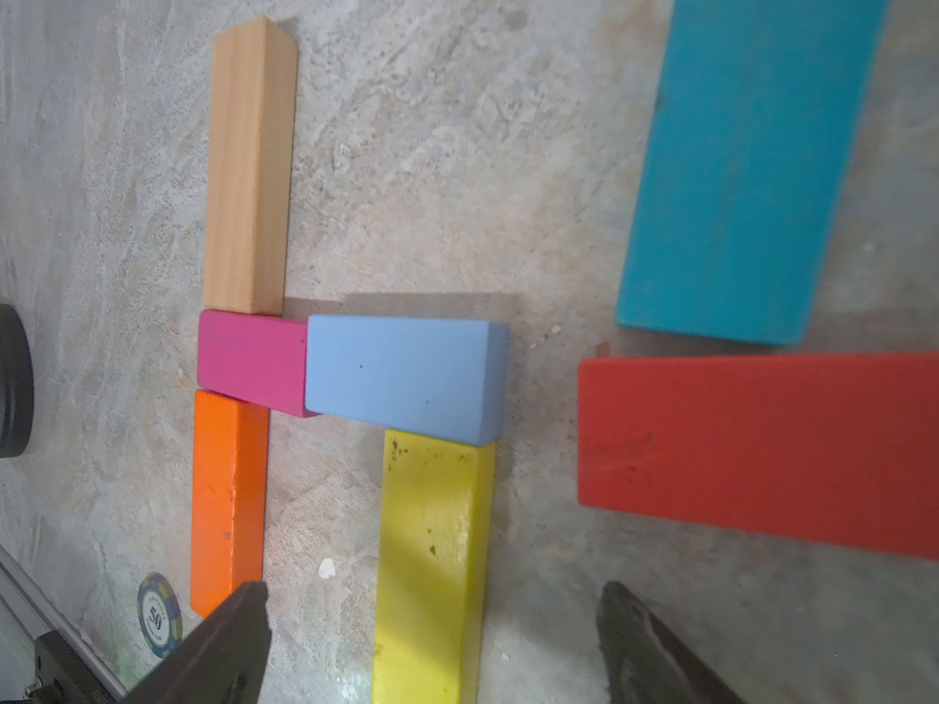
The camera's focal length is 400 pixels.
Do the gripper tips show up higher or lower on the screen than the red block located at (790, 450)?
Lower.
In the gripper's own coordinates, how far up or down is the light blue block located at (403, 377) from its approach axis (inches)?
Up: 1.5 inches.
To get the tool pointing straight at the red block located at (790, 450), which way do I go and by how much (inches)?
Right: 2.4 inches, up: 1.8 inches.
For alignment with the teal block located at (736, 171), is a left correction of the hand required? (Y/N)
N.
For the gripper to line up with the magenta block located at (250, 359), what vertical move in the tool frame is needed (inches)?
Up: 1.1 inches.
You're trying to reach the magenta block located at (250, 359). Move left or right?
Left.
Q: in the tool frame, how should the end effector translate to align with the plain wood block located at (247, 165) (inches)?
Left: 2.5 inches, up: 3.4 inches.
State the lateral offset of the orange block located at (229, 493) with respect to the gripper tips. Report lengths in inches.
Left: 3.0 inches.
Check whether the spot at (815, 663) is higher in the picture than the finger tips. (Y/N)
N.
